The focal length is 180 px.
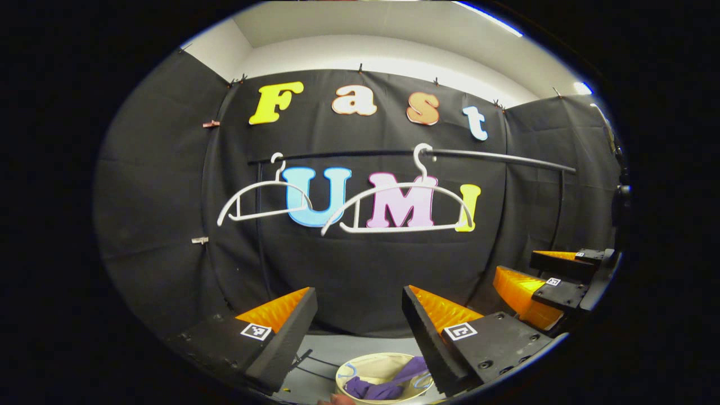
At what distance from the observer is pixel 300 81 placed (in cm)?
78.9

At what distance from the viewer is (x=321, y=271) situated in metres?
0.813

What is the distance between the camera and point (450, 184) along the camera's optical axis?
0.827 metres

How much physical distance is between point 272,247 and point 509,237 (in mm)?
1384

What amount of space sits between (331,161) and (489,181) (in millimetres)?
896

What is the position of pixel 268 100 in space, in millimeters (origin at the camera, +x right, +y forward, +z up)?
(-519, 774, 668)

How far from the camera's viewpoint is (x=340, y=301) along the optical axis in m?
0.827

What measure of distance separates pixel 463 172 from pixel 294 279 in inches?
42.79

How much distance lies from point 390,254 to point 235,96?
1423 millimetres

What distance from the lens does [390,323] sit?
85.9 cm

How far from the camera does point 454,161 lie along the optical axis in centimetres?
82.6

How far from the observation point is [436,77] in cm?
82.8

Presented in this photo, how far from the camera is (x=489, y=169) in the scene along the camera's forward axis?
84.1cm

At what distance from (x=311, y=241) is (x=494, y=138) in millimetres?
1295

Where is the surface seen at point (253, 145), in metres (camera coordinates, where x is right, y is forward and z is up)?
(-0.562, 0.792, 0.352)

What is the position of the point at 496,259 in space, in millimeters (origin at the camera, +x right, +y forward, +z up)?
(873, 841, -398)

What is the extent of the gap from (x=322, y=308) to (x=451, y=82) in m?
1.807

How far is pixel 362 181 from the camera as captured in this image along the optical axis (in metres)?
0.816
